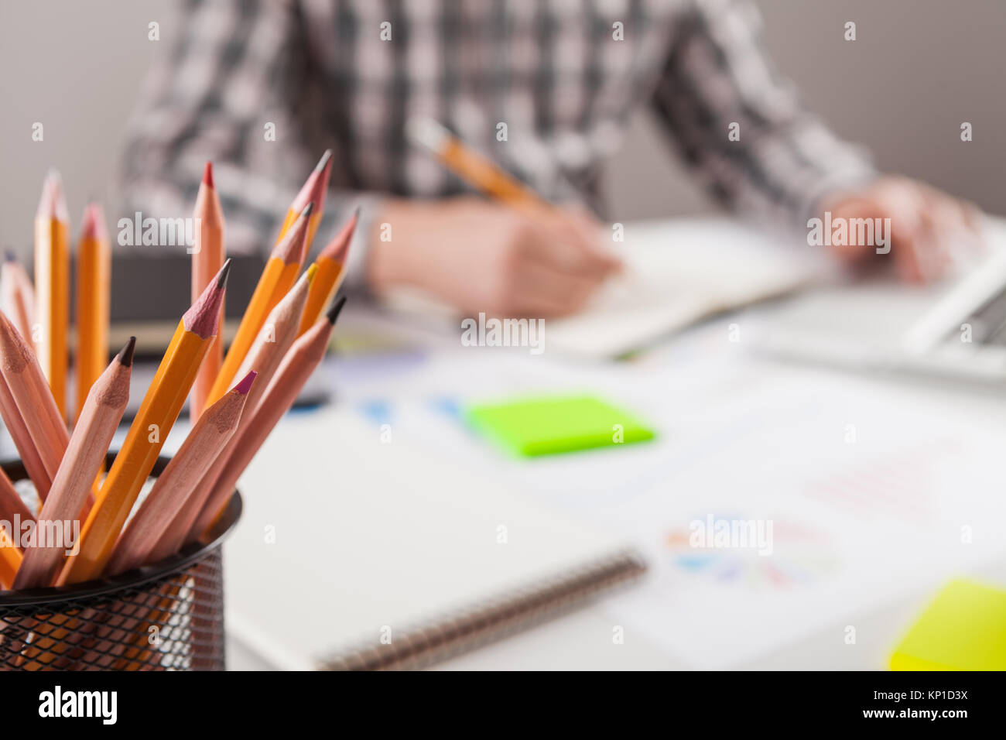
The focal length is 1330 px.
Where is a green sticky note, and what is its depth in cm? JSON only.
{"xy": [556, 424], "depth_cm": 55.3}
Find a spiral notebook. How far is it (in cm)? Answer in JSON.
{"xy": [393, 553], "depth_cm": 44.6}
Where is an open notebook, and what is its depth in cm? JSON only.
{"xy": [668, 284], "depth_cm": 77.6}
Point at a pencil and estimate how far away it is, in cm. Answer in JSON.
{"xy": [147, 432], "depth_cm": 31.0}
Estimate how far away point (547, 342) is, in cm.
67.0
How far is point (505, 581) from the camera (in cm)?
43.2
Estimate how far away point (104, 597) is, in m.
0.319
